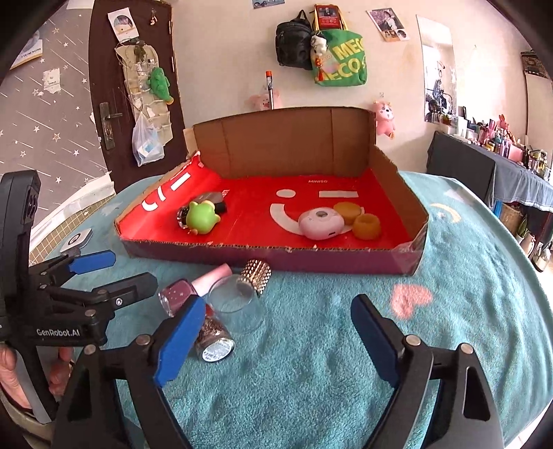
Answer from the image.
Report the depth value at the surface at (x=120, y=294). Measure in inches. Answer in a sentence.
It's 4.3 inches away.
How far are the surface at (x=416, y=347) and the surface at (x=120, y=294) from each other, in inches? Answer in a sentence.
I'd say 6.4 inches.
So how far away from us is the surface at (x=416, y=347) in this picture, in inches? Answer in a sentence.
That's 2.4 inches.
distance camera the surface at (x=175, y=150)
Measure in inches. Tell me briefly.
Somewhere near 50.0 inches.
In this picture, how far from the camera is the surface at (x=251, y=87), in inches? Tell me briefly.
Around 43.9 inches.
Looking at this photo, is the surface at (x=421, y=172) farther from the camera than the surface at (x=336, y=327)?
yes
